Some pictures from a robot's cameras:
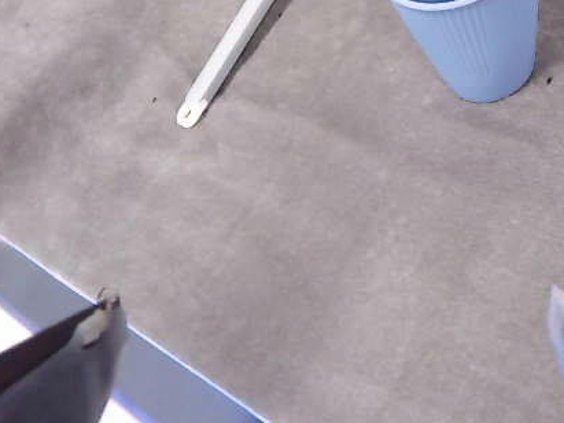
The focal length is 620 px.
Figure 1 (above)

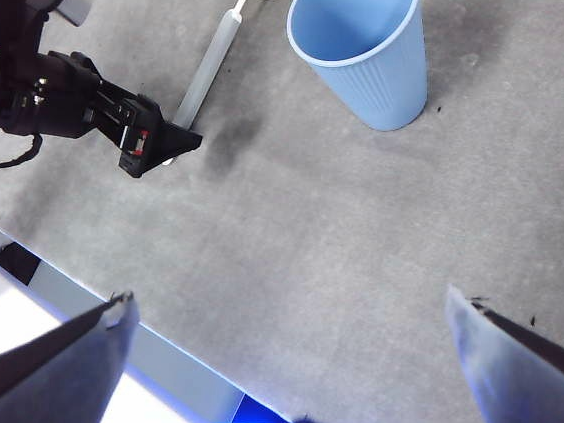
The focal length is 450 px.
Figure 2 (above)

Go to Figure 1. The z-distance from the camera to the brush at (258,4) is 47.5 centimeters.
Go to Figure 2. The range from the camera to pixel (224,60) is 45.8 centimeters.
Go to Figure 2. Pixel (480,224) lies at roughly 30.0 centimeters from the camera.
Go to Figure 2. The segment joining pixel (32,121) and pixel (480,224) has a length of 31.7 centimeters.
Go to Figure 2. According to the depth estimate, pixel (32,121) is 32.4 centimeters from the camera.
